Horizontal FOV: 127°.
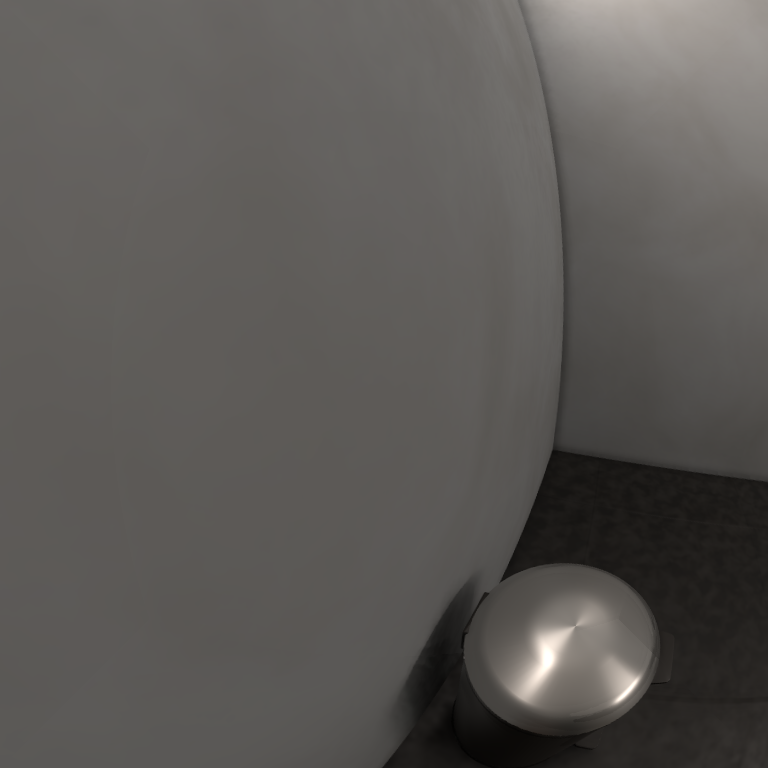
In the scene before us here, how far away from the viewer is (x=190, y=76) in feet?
0.249

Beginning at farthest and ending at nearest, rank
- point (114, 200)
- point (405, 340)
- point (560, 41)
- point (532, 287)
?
point (560, 41)
point (532, 287)
point (405, 340)
point (114, 200)

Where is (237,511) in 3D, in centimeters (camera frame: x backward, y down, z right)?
(-12.6, 5.2, -5.9)

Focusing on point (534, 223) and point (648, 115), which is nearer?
point (534, 223)

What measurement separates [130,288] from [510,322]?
43.3 cm

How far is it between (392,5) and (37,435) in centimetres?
33.3

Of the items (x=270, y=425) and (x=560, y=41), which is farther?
(x=560, y=41)

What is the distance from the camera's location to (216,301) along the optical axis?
0.110m

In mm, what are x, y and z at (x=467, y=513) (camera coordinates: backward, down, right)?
(-382, 153, 98)

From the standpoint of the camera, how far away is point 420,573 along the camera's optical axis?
11.51 inches

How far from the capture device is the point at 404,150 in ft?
0.625

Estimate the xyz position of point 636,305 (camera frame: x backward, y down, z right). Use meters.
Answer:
(-0.907, -0.257, 0.825)

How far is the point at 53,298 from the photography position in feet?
0.206

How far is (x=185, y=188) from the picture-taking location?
9.0cm

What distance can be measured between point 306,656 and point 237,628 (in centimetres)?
7.3

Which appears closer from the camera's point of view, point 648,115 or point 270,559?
point 270,559

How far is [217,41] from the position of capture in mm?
77

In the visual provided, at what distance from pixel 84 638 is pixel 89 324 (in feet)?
0.359

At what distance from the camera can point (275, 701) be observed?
145 mm

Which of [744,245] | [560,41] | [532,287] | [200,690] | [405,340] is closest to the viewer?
[200,690]

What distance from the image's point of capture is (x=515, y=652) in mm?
272

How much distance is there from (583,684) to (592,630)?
67 mm

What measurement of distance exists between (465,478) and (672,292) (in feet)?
3.395
